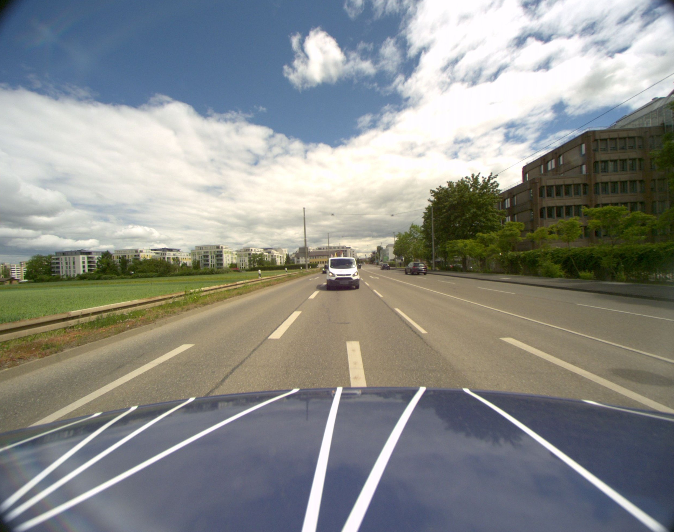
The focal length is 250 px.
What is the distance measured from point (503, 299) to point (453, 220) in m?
30.4

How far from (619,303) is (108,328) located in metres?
16.3

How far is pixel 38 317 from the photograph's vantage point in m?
13.4

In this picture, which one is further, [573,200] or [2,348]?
[573,200]

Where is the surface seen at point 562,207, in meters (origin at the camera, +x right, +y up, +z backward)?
(32.06, 8.39, -34.51)

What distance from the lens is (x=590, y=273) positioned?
17243 mm

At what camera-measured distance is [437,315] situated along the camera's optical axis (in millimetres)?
7642

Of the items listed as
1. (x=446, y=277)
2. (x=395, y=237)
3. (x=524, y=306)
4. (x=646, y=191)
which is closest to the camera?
(x=524, y=306)

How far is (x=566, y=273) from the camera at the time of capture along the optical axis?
18.9 meters

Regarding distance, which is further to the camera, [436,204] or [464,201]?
[436,204]

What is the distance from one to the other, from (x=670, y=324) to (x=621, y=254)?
1269 centimetres

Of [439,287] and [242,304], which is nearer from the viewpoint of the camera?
[242,304]

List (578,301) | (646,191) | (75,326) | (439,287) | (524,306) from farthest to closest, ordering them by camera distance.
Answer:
(646,191) > (439,287) > (578,301) > (524,306) > (75,326)

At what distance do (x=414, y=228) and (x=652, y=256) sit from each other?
4403cm

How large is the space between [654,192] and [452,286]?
41723 mm

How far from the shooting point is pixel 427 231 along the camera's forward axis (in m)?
45.0

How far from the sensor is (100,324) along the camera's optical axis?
5.75 metres

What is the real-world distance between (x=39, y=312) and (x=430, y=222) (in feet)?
154

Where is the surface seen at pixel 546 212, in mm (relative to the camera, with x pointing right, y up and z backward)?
(29870, 7593, -34645)

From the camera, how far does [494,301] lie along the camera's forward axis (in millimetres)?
9890

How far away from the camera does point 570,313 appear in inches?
293

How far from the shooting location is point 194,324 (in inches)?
287

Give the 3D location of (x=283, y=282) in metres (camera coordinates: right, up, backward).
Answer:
(-4.22, -1.34, -19.63)
